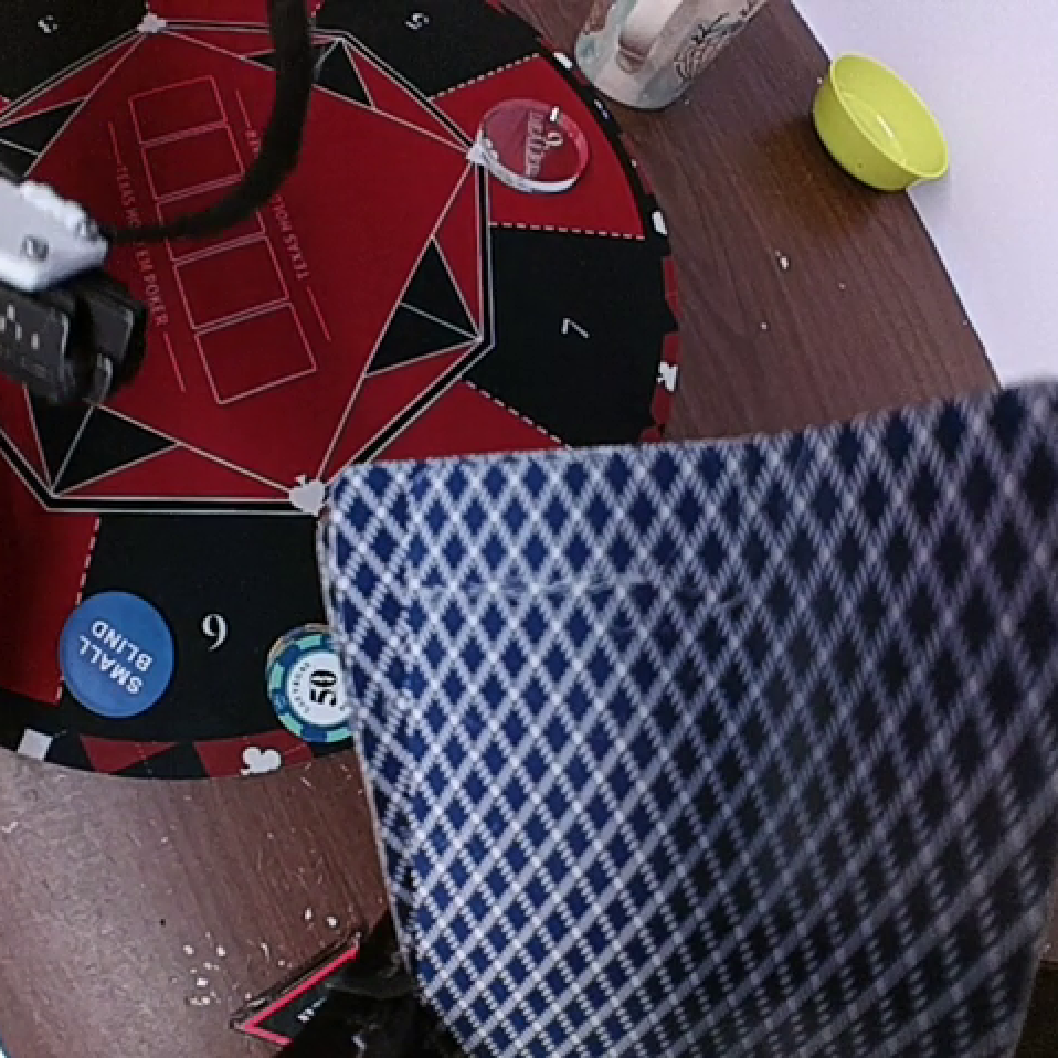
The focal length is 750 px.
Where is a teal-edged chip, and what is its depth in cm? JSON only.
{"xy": [305, 668], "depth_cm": 25.8}
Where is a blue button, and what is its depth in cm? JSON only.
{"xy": [113, 646], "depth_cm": 25.0}
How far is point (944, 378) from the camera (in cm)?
46.9
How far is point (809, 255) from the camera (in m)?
0.442
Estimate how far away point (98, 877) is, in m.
0.231
